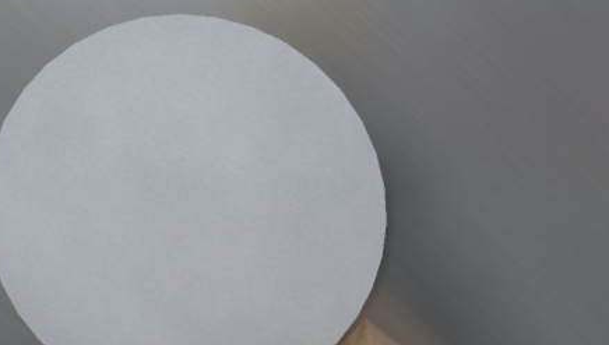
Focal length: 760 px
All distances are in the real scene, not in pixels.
(1) Q: distance between the spot at 228,264 and the spot at 249,292? Reply in plain English.
Solution: Roughly 0.8cm in a straight line.
(2) the depth at the spot at 352,49? Reply in plain English.
Solution: I'd estimate 16.3cm.
(3) Find the depth of the coaster at 185,210. Reply in plain English.
Solution: 16.5cm, roughly.
